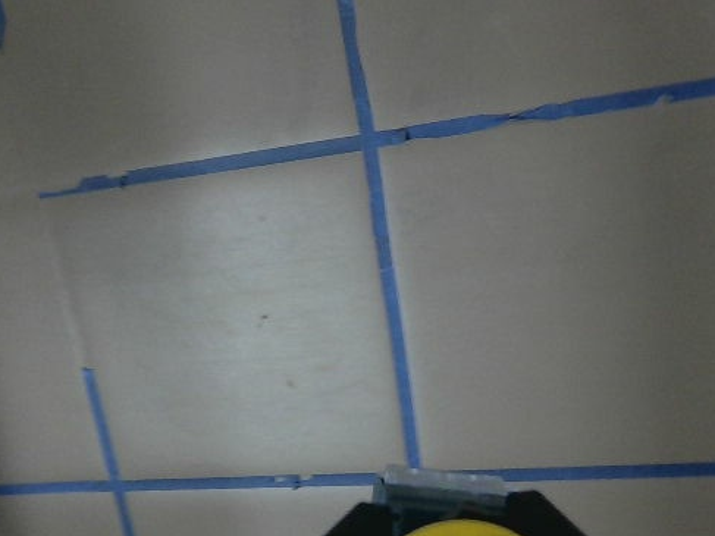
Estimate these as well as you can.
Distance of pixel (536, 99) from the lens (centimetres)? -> 40.7 cm.
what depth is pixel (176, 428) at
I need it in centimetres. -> 53.3 cm.
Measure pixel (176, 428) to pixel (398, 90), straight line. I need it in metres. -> 0.305 m.
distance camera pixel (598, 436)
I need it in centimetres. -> 44.9 cm.
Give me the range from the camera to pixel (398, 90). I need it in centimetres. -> 42.7 cm.
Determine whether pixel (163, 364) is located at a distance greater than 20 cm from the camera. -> Yes.
